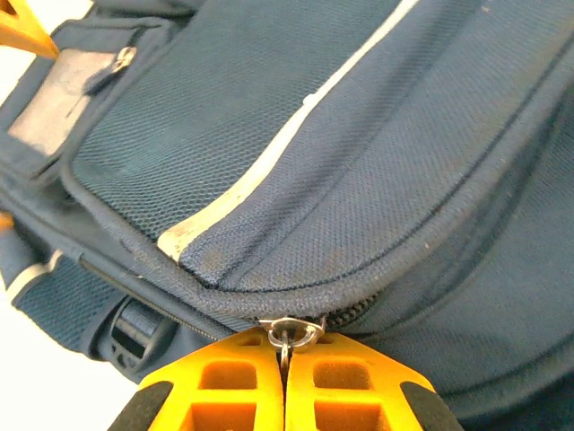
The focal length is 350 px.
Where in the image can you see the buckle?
(134, 333)

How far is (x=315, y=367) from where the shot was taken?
6.9cm

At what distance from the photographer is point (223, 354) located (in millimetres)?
73

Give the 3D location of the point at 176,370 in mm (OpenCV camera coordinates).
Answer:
(-22, 30, 67)

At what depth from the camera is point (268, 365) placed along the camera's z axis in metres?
0.07

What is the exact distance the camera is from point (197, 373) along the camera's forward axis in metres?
0.07

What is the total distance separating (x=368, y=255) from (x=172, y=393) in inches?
2.13

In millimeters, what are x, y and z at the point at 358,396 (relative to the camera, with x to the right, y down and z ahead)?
(12, 30, 58)

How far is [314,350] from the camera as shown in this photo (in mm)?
74

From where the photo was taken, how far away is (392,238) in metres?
0.09

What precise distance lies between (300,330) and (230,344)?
1.6 centimetres

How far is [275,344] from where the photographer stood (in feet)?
0.25

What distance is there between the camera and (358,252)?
0.09 metres

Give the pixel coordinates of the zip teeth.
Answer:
(354,312)
